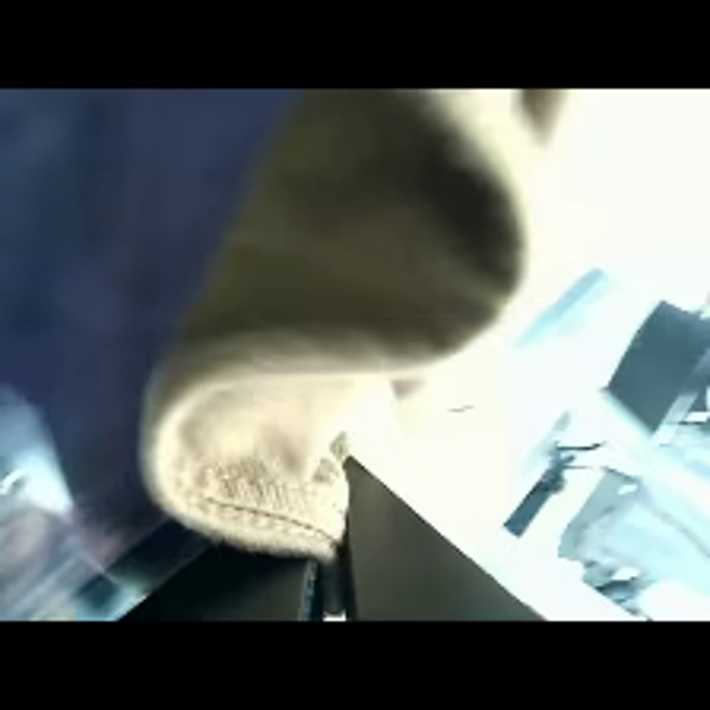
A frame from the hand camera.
**Depth estimate for the point at (702,353), please.**
68.8 cm or so.

**Please compute the straight-line distance between the point at (641,356) and the point at (702,353).**
I get 5.1 cm.

**What distance is the point at (641,356) from the camera at?**
About 70.0 cm from the camera.

